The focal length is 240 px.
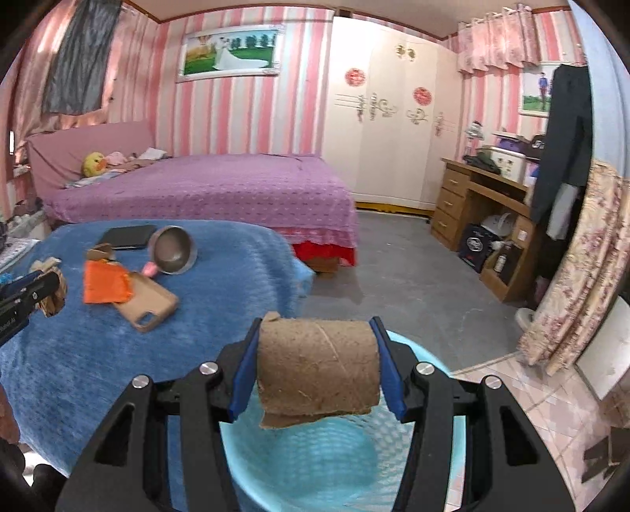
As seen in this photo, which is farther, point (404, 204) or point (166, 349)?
point (404, 204)

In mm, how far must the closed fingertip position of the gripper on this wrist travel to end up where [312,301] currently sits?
1013

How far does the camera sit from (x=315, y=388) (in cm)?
9.2

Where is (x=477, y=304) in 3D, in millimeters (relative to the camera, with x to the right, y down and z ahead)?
(953, 270, 1186)

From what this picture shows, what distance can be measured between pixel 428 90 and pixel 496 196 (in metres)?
1.560

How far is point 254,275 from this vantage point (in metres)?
0.396

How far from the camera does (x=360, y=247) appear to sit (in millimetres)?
1717

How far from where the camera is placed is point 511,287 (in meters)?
1.147

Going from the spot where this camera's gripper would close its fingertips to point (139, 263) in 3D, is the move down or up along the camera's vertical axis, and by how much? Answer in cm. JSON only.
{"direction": "up", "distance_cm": 2.7}

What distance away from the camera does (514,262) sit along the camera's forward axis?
113.9 centimetres

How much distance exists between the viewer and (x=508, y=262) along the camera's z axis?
120.1 centimetres

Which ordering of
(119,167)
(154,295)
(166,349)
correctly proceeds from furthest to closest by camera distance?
(119,167)
(154,295)
(166,349)

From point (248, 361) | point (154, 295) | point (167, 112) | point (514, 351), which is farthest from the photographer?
point (167, 112)

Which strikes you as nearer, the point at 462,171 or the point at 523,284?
the point at 523,284

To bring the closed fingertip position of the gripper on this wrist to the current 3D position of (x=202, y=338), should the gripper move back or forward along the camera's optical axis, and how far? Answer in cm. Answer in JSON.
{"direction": "forward", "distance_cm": 12.2}

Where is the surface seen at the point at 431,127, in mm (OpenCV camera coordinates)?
(1269, -1436, 2149)

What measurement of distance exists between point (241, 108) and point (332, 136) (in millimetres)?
1257

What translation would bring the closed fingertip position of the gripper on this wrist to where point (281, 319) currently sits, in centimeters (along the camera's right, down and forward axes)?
(-1.8, -0.7, -1.5)

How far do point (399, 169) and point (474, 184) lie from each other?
1014mm

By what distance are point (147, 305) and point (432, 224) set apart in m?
2.322

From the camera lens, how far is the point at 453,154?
2296 millimetres

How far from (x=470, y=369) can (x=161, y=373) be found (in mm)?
1045

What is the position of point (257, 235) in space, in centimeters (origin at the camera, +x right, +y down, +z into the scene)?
(-12.2, -4.9, 50.2)

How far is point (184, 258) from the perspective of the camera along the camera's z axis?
1.240 feet

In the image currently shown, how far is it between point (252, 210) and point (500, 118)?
240.8 cm

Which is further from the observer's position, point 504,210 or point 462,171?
point 462,171

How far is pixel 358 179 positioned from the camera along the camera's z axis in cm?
240.3
